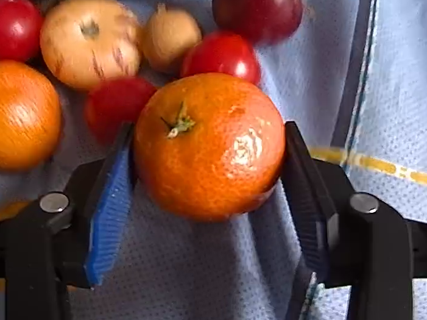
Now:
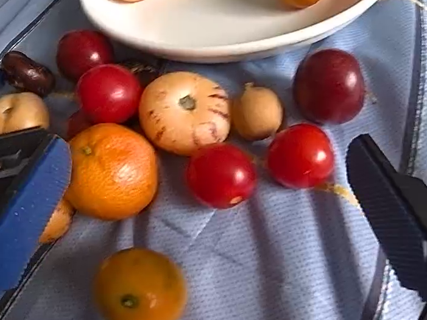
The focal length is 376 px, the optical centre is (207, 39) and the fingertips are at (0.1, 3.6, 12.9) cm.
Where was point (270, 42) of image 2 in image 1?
out of view
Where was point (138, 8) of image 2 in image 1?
out of view
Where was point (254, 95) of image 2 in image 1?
[167, 17]
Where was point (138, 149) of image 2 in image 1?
[31, 86]
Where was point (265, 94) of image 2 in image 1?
[180, 15]
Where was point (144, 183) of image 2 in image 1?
[38, 125]
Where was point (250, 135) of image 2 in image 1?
[162, 65]
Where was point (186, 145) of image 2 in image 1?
[87, 77]
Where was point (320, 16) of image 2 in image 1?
out of view
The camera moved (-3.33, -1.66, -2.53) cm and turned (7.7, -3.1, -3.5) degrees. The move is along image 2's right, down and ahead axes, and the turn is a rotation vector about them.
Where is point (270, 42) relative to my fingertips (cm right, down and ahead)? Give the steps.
In image 1: out of view, so can't triangulate
Depth by eye ~ 19.5 cm
Right of the camera = (x - centre x) * depth / focal length = (270 - 207) * 19.5 / 376 = 3.3 cm
Down from the camera = (y - centre y) * depth / focal length = (42 - 39) * 19.5 / 376 = 0.2 cm
From the fingertips = (right, down, depth) - fingertips = (3.3, 0.2, 19.5) - (0.1, 3.6, 12.9) = (3.2, -3.4, 6.6) cm
Is that point where the fingertips would close? no
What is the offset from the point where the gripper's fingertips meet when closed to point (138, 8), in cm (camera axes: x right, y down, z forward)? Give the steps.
In image 1: out of view, so can't triangulate
Depth by eye ~ 29.5 cm
Right of the camera = (x - centre x) * depth / focal length = (138 - 207) * 29.5 / 376 = -5.4 cm
Down from the camera = (y - centre y) * depth / focal length = (8 - 39) * 29.5 / 376 = -2.4 cm
From the fingertips = (right, down, depth) - fingertips = (-5.4, -2.4, 29.5) - (0.1, 3.6, 12.9) = (-5.5, -6.0, 16.6) cm
Is that point where the fingertips would close? no
